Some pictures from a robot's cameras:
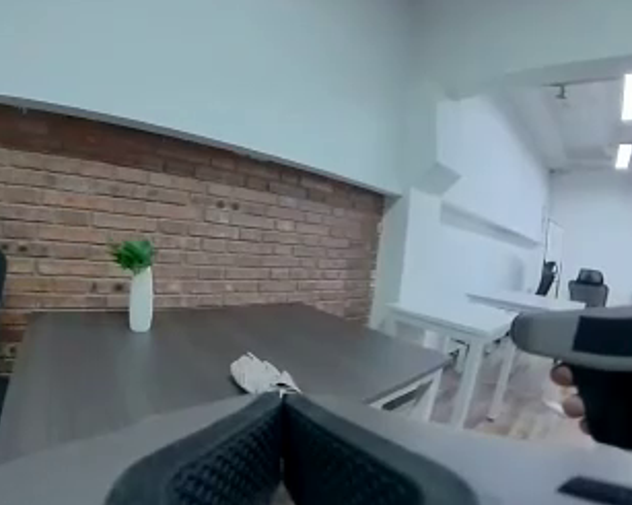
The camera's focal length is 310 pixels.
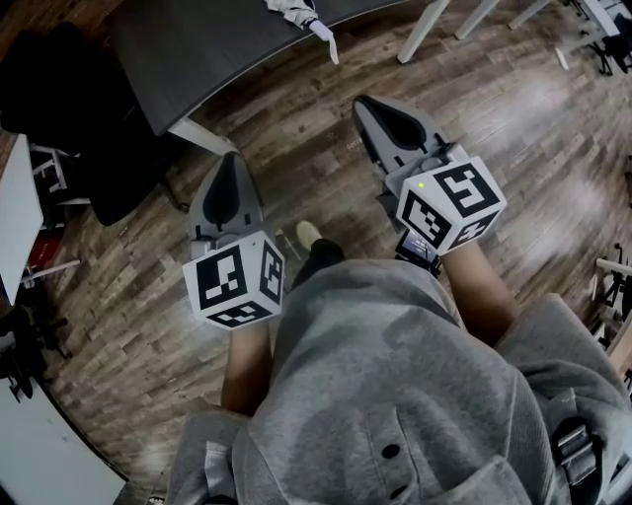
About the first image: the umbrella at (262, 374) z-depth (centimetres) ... 62.2
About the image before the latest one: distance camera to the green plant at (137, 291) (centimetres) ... 85.5
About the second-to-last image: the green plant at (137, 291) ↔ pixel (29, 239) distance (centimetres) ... 43.5
